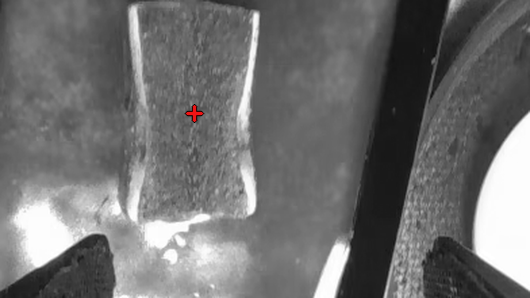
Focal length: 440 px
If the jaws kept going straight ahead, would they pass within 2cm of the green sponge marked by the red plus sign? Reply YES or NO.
NO
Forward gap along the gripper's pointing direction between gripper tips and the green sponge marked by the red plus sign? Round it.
About 8cm
